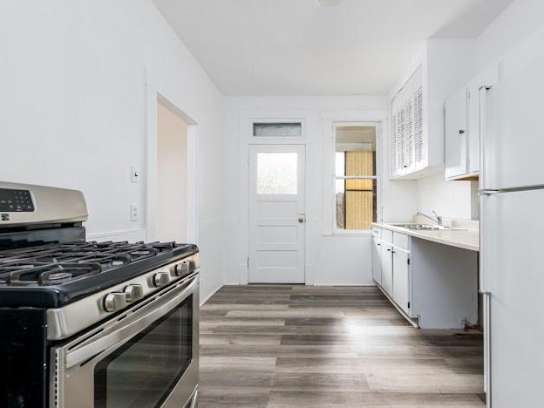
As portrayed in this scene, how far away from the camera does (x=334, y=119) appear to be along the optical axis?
211 inches

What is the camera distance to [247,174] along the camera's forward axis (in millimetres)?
5453

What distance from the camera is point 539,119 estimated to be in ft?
4.89

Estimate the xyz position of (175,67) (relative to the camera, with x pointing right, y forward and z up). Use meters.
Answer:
(-0.83, 3.42, 1.18)

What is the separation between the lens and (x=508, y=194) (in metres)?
1.69

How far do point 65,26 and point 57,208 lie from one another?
0.89m

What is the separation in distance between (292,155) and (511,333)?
13.3 ft

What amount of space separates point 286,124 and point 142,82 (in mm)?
3007

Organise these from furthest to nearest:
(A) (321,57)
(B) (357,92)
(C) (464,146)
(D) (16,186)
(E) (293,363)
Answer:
(B) (357,92)
(A) (321,57)
(C) (464,146)
(E) (293,363)
(D) (16,186)

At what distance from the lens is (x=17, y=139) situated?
61.2 inches

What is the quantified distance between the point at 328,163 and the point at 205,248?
207 centimetres

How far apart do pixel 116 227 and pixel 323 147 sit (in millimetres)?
3569

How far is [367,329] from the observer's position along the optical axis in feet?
11.0

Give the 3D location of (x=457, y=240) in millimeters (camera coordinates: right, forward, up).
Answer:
(1198, 2562, -234)

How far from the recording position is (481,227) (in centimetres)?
189

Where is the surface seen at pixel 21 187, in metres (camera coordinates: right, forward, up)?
(-0.90, 1.43, 0.06)

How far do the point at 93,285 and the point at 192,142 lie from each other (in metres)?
3.39

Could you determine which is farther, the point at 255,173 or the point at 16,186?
the point at 255,173

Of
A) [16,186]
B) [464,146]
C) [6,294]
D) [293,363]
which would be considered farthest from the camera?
[464,146]

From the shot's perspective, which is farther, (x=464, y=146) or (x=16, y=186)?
(x=464, y=146)

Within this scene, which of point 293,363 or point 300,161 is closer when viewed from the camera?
point 293,363

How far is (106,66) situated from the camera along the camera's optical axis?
222 cm

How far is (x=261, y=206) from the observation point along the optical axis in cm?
548
